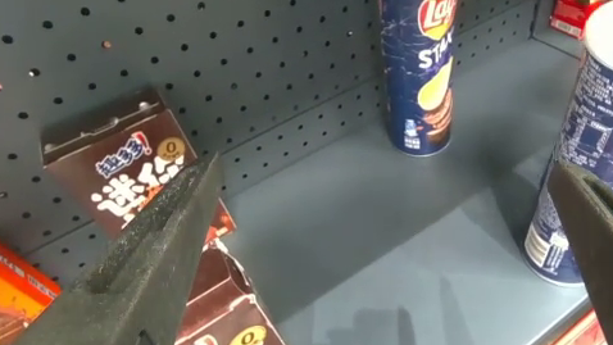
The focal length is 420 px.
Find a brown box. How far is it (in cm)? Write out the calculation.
Pixel: (114, 153)
Edge pixels: (72, 191), (164, 104)
Span in pixels = √((164 − 72)² + (191 − 104)²) = 127 px
Actual span ≈ 9.1 cm
Depth = focal length × actual span ÷ span in pixels = 420 × 9.1 ÷ 127 = 30.1 cm
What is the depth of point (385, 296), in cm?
35.3
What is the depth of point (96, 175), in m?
0.306
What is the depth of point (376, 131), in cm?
48.7
